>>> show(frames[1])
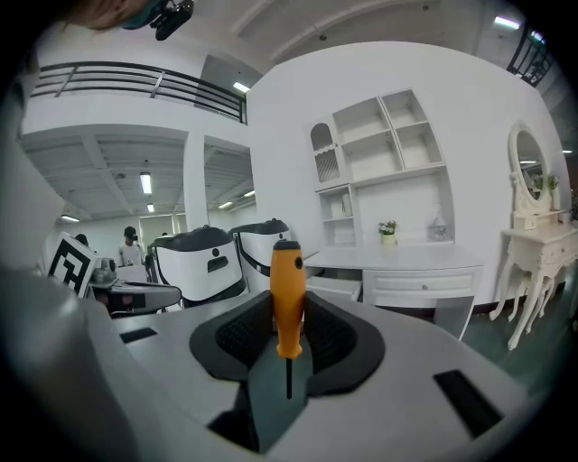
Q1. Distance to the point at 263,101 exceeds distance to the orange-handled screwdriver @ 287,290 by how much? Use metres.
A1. About 1.62 m further away.

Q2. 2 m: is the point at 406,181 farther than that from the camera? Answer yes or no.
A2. No.

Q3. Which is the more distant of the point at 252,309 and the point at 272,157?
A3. The farther one is the point at 272,157.

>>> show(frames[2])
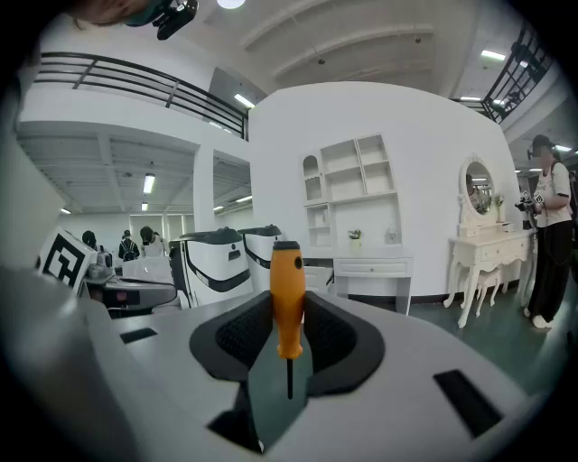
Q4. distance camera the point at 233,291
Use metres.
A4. The depth is 1.04 m.

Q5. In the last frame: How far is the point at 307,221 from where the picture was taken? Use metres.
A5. It's roughly 1.59 m from the lens.

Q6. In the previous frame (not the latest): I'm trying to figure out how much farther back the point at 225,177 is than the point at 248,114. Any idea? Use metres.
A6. The point at 225,177 is 1.53 m farther back.

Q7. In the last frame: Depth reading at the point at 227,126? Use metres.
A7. The depth is 2.23 m.

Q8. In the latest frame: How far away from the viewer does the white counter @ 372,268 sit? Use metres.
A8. That's 0.90 m.

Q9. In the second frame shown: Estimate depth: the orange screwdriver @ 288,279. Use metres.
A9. The orange screwdriver @ 288,279 sits about 0.10 m away.

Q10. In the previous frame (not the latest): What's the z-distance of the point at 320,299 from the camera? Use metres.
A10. I'd say 0.08 m.

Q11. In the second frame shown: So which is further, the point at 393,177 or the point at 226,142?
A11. The farther one is the point at 226,142.

